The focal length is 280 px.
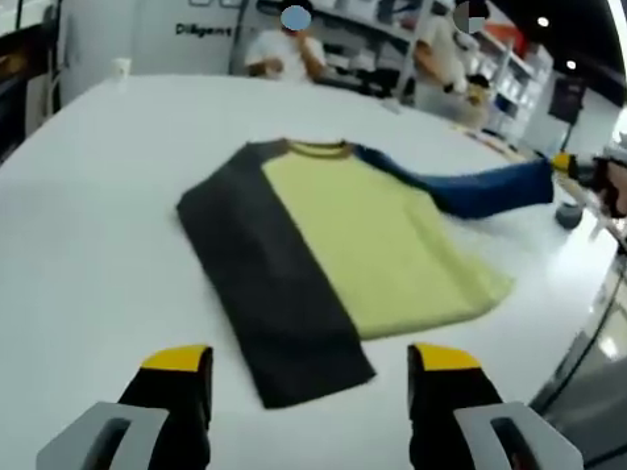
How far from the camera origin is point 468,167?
744 millimetres

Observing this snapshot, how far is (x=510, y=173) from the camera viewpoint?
40.9 cm

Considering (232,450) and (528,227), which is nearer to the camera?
(232,450)

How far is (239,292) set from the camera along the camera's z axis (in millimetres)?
214

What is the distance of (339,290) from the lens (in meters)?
0.255

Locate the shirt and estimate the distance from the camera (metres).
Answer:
(343, 244), 0.310 metres

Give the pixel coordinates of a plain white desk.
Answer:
[66, 263]

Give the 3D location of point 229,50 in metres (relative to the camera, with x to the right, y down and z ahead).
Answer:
(-0.779, -1.715, 2.118)

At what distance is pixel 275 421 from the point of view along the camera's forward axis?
0.154 meters

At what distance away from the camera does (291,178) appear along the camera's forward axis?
1.293 feet

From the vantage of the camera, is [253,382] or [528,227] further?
[528,227]

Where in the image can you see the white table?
[40,250]

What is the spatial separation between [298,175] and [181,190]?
0.562ft

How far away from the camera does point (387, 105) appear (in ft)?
3.625

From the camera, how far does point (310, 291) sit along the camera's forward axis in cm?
23.5

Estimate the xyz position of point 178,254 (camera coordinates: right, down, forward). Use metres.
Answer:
(-0.127, 0.019, 0.242)

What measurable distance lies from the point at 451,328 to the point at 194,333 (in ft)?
0.786

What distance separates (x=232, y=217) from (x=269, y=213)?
42 mm

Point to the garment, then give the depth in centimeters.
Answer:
[369,244], 32.2 centimeters

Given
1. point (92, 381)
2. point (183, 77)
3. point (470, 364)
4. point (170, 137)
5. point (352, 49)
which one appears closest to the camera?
point (470, 364)

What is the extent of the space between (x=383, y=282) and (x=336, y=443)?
16.7cm
